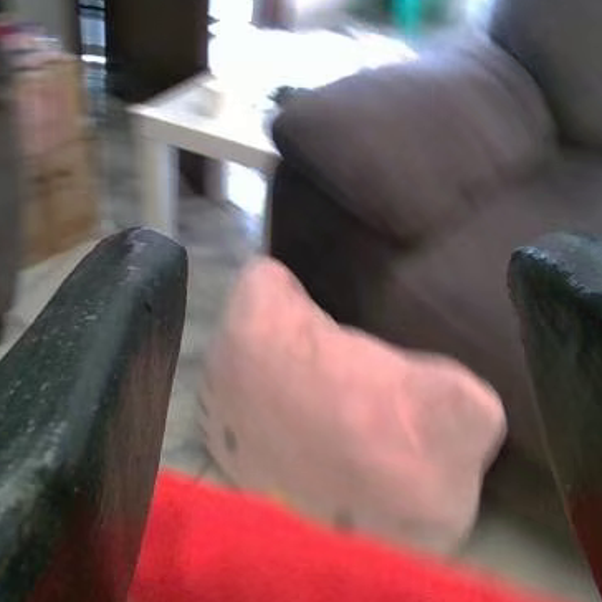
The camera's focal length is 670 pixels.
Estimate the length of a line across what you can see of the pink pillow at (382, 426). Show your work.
Physical size ~ 38.7 cm
Edge pixels: (209, 352), (484, 470)
Size in pixels = sqrt((484 - 209)**2 + (470 - 352)**2) = 299 px
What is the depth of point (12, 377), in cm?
6.3
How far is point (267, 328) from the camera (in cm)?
86.2
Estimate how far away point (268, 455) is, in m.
0.865
